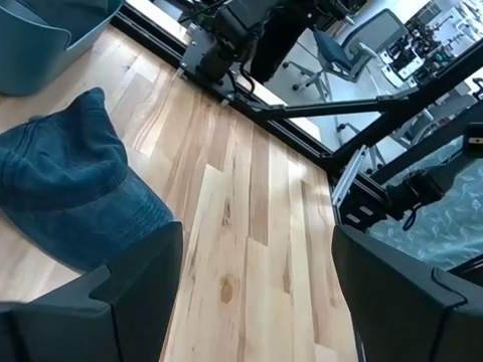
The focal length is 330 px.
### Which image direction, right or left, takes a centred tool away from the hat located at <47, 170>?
Right

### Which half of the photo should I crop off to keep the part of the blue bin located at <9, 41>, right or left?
Right

